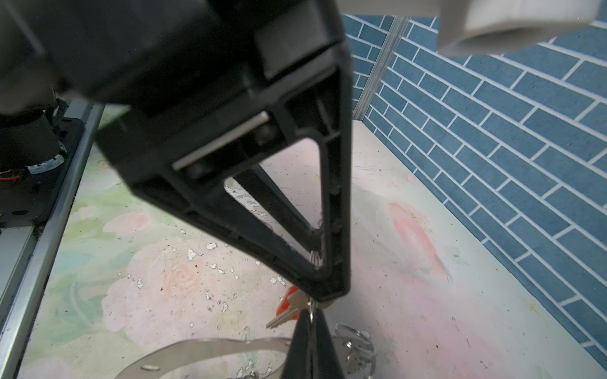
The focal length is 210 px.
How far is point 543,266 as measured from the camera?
1.412 ft

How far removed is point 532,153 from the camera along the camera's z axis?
1.453 ft

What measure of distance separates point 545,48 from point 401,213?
40.4cm

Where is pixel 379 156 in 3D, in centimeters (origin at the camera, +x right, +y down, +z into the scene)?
(21.7, -11.0, 63.6)

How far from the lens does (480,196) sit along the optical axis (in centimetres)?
52.1

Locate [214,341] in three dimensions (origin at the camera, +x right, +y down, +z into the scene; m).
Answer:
(-0.093, 0.137, 0.215)

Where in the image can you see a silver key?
[283, 318]

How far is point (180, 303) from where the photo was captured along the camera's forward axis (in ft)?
0.749

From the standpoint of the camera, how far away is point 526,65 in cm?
44.0

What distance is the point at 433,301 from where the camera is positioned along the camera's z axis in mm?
342

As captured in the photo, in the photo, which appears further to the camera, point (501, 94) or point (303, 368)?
point (501, 94)

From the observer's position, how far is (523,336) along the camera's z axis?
35.4 cm

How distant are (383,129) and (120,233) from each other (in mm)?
741

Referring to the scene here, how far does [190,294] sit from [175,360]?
0.058 m

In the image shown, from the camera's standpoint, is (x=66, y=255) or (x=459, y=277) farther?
(x=459, y=277)

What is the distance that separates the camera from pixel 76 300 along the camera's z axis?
0.204 meters

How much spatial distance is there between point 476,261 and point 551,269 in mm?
130

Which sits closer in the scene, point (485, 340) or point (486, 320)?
point (485, 340)
